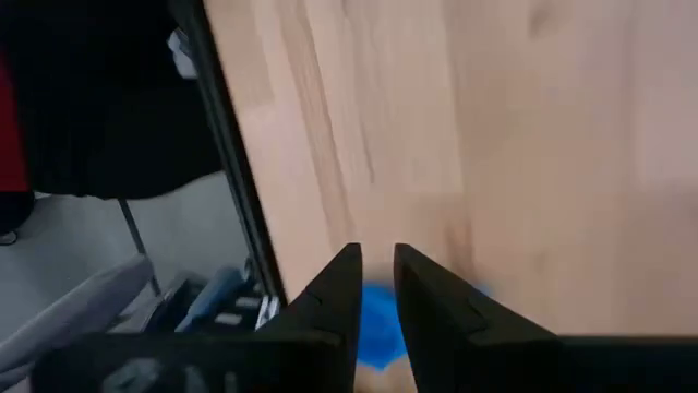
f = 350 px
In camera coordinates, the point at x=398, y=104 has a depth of 22.7 cm.
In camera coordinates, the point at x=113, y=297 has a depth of 86.7 cm.
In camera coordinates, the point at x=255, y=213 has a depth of 29.9 cm.
